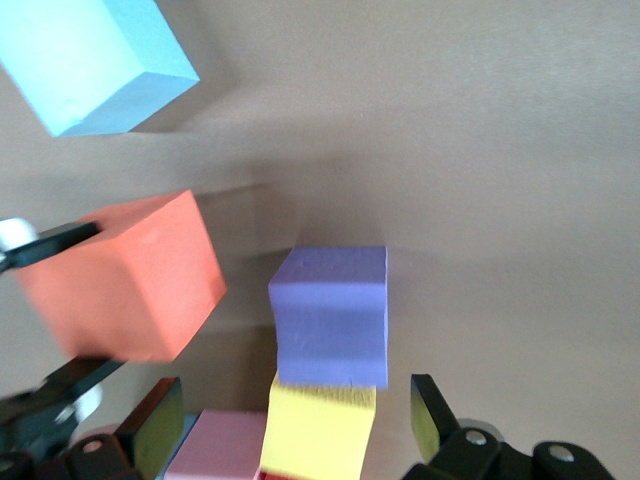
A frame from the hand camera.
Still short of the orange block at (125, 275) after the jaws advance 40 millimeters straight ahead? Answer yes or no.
No
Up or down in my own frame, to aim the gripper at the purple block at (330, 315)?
Up
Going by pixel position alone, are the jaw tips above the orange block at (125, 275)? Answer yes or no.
No
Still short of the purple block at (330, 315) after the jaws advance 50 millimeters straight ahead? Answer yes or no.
No
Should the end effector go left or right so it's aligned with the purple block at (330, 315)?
Right
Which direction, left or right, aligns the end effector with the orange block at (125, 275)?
Left
